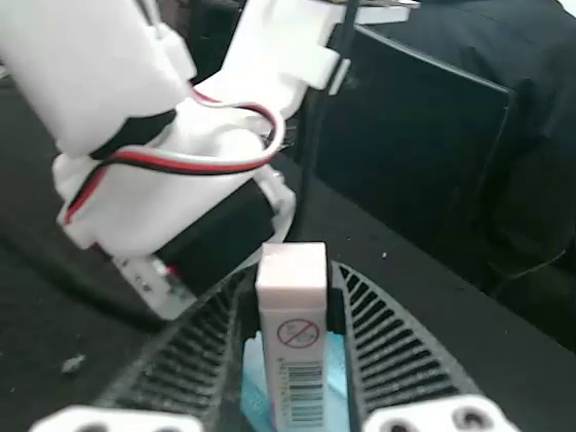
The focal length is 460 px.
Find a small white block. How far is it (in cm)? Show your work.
Pixel: (290, 367)
Endpoints: (263, 342), (325, 342)
Apparent span = 325 - 263 = 62 px
True span ≈ 1.7 cm
Depth = focal length × true span / apparent span = 460 × 1.7 / 62 = 12.6 cm
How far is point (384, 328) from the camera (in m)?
0.100
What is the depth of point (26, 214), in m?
0.368
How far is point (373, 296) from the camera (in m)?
0.112
